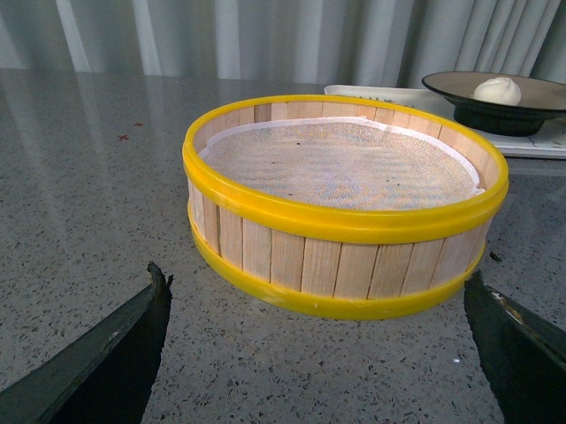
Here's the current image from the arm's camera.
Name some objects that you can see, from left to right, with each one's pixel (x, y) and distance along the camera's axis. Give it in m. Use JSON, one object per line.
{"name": "yellow bamboo steamer basket", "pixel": [334, 263], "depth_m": 0.173}
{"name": "white bun", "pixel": [499, 90], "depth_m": 0.438}
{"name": "white tray", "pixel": [550, 141], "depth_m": 0.459}

